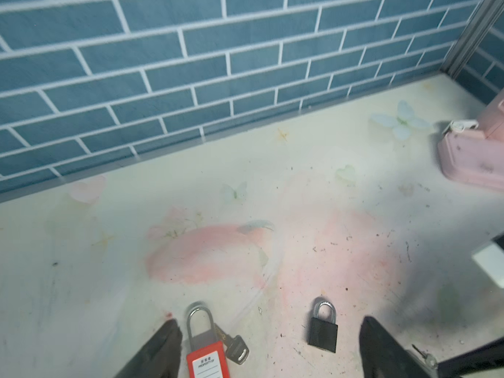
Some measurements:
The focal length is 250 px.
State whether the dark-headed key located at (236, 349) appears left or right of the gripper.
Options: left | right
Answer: left
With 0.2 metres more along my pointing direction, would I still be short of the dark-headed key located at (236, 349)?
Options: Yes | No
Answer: No
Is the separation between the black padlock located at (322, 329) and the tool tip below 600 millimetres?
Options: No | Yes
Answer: Yes
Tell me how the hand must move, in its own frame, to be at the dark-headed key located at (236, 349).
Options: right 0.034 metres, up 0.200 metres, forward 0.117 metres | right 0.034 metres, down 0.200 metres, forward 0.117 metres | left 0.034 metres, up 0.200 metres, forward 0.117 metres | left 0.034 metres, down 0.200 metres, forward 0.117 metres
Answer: left 0.034 metres, down 0.200 metres, forward 0.117 metres
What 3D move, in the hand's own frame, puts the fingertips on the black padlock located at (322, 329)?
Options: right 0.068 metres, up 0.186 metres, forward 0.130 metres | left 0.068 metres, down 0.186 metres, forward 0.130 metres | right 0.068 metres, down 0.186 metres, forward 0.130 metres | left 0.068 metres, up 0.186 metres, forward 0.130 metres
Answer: right 0.068 metres, down 0.186 metres, forward 0.130 metres
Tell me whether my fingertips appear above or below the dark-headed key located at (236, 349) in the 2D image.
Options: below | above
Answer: above
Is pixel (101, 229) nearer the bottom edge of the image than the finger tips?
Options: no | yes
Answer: no
